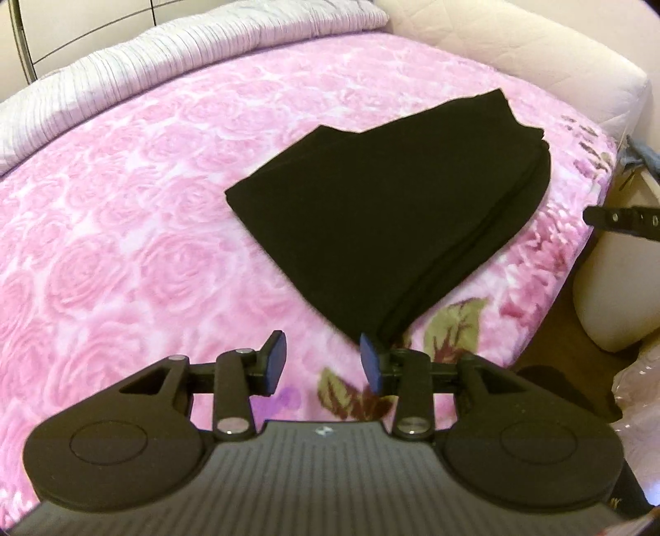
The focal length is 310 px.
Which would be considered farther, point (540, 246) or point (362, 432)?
point (540, 246)

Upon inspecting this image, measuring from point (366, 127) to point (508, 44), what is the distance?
681 millimetres

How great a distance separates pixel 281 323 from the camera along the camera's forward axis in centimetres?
23.5

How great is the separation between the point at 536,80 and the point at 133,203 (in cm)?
102.9

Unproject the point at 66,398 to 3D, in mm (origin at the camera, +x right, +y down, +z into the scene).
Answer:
(-229, 111, 194)

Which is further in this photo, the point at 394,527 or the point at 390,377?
the point at 390,377

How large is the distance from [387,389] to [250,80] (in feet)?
2.27

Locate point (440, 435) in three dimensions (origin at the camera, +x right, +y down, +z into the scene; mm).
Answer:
(27, 37, 61)

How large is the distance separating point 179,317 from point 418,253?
20.5cm

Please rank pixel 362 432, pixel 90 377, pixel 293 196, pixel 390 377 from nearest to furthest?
pixel 362 432
pixel 390 377
pixel 90 377
pixel 293 196

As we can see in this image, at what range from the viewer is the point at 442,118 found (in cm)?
37.2

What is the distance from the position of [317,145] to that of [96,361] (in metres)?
0.33

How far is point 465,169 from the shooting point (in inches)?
12.10

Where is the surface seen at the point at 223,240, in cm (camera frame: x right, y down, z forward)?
(-9.4, -3.2, 29.1)

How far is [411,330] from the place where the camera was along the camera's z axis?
0.23 m

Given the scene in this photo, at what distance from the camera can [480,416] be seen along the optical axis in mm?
62

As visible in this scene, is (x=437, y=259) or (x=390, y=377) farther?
(x=437, y=259)

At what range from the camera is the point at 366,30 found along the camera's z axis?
0.83 metres

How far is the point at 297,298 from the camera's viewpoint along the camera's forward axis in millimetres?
248

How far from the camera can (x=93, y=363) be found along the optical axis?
215mm

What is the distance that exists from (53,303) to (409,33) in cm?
116.3

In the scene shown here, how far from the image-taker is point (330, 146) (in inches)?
13.45

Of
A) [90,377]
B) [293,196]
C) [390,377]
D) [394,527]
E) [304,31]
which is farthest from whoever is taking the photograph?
[304,31]
